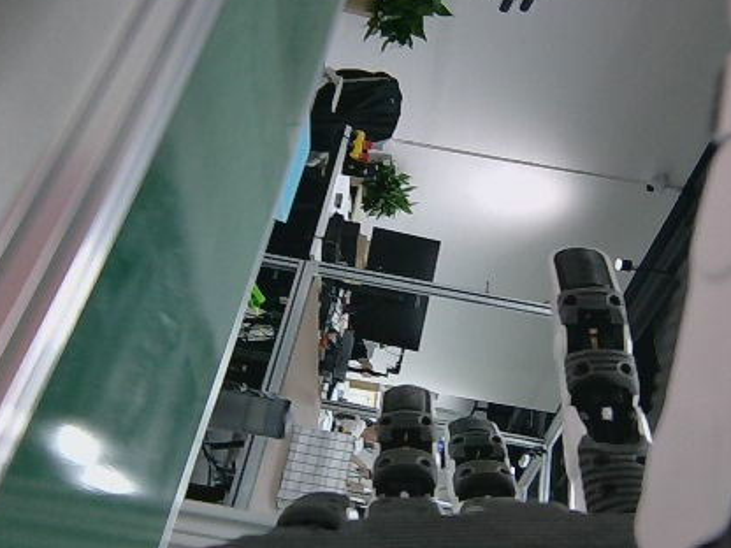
Query: What's the z-distance of the surface at (586, 501) from the camera?
Result: 0.165 m
Query: What is the distance between the surface at (707, 406) and the surface at (586, 501), measured point to point?
Result: 0.101 m
Query: Camera-to-surface at (714, 234) range?
Result: 0.077 m
Query: How much further away from here is the surface at (461, 519) than the surface at (707, 406)?
Result: 0.022 m
